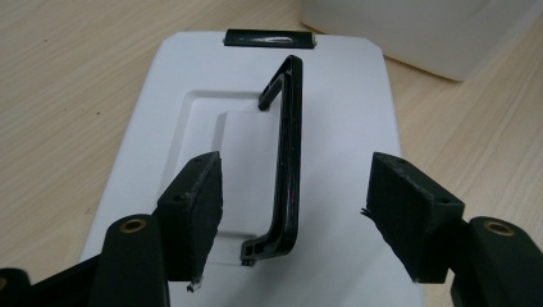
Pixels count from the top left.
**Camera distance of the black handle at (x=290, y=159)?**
11.8 cm

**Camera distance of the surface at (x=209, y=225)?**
8.5 cm

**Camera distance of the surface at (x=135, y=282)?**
5.1 cm

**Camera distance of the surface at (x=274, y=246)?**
11.6 cm

